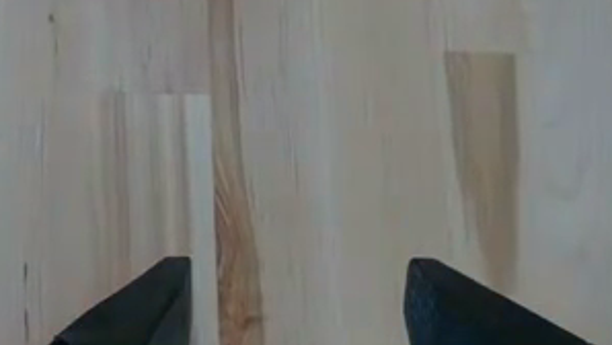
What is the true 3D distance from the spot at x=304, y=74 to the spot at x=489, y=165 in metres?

0.081 meters

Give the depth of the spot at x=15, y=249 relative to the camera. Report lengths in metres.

0.217 meters

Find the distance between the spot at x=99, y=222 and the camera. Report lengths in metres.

0.226 meters

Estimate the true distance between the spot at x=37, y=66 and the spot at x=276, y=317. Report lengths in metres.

0.124 meters

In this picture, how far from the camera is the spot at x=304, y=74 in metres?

0.257 meters

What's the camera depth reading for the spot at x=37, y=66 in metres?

0.233 meters

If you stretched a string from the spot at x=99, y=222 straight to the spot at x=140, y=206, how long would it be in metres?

0.015 meters

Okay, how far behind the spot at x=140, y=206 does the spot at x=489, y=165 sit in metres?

0.037 meters

